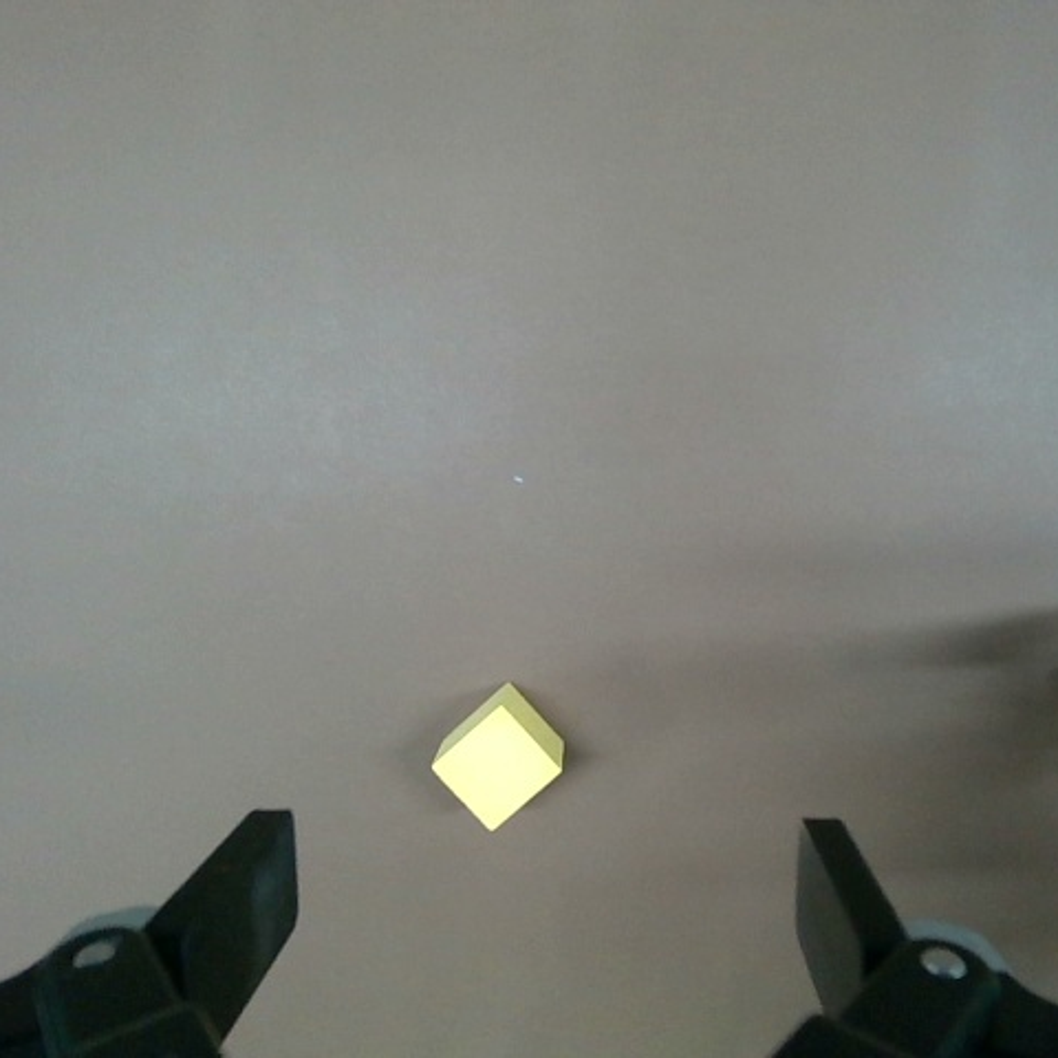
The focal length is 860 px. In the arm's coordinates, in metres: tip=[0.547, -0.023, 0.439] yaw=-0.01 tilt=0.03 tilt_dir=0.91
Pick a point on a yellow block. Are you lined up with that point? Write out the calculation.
Yellow block: at (499, 759)
Going straight down, the gripper lands at: (575, 588)
Offset right in the image: about -0.051 m
Offset up in the image: about -0.106 m
Image right, in the arm's axes = (cos(yaw), sin(yaw)) = (cos(-0.01), sin(-0.01)) = (1.000, -0.010)
Image up, in the arm's axes = (-sin(yaw), cos(yaw)) = (0.010, 1.000)
Move = offset right * image right + offset up * image up = -0.051 * (1.000, -0.010) + (-0.106) * (0.010, 1.000) = (-0.052, -0.105) m
New position = tip + move = (0.547, -0.023) + (-0.052, -0.105) = (0.495, -0.128) m
Distance to move = sqrt((-0.052)^2 + (-0.105)^2) = 0.117 m
Lined up (within 0.02 m)? 0.117 >= 0.02, so no
